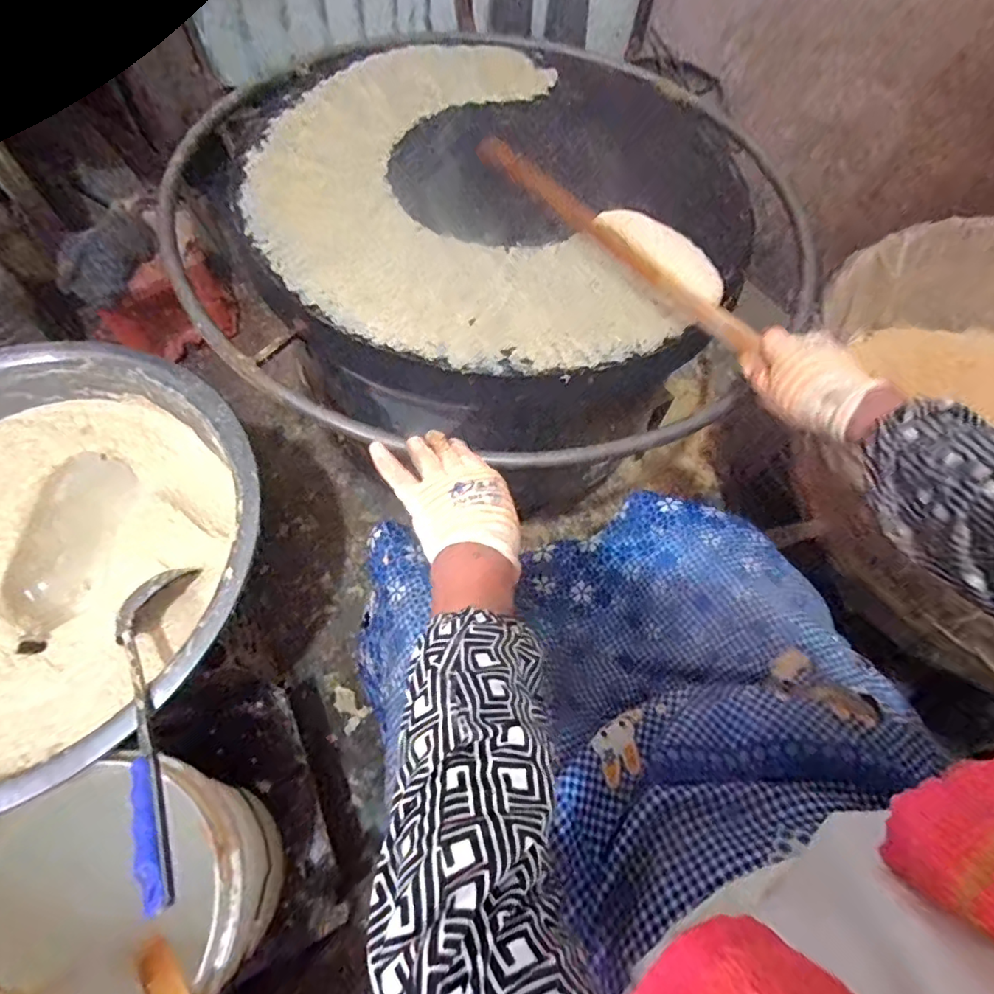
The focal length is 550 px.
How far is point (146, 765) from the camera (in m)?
0.484
